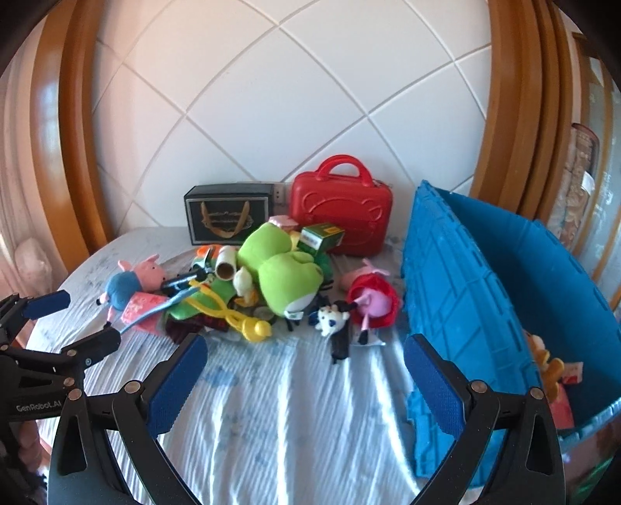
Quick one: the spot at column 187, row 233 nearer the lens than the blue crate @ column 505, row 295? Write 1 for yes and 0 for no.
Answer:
0
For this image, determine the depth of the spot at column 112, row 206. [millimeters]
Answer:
771
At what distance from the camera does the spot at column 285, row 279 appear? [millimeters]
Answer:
456
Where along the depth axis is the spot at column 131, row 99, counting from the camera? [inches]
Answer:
21
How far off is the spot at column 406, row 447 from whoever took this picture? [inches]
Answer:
11
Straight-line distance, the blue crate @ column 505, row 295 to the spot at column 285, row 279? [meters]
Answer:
0.37
